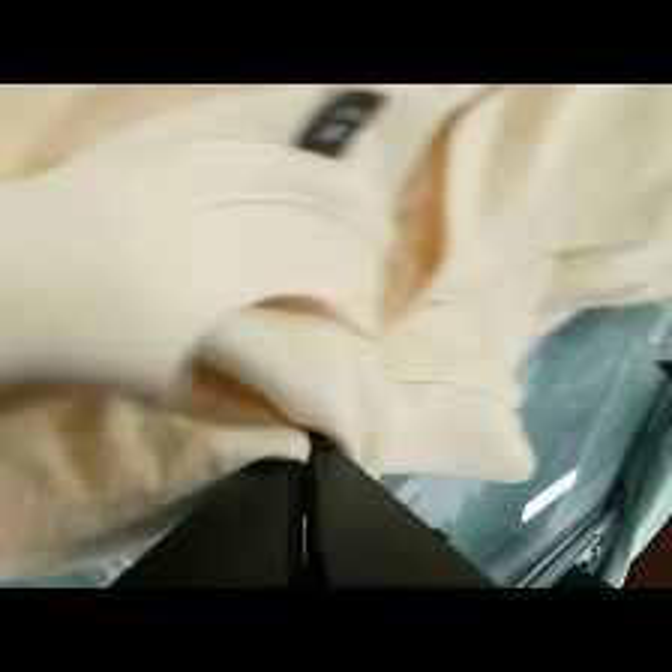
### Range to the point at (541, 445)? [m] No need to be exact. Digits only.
0.42

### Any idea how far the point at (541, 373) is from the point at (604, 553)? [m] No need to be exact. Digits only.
0.37

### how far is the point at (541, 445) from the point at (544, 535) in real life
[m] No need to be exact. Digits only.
0.13

